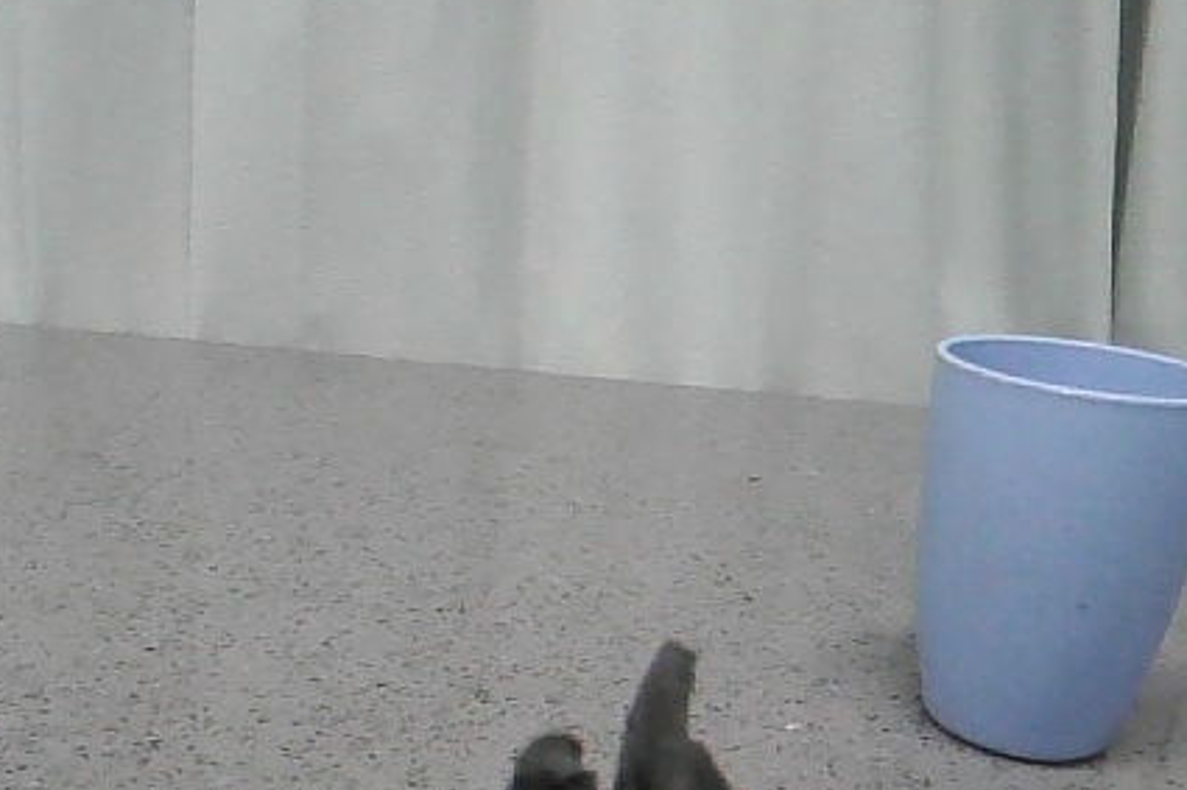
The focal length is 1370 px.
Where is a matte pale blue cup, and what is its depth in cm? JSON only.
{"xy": [1068, 545], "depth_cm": 34.3}
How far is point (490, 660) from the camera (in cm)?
40.7
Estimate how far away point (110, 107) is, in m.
0.729
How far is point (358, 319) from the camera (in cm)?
77.4
